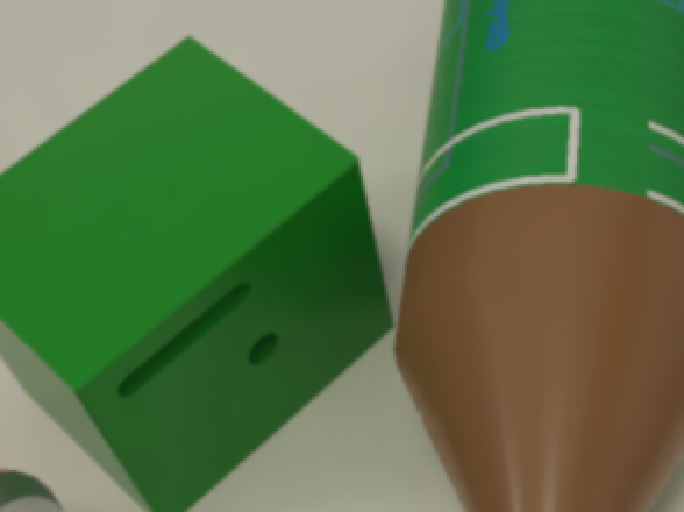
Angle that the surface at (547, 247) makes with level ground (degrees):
4
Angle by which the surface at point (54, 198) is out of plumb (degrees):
90
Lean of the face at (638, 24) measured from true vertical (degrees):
68
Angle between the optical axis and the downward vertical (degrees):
38
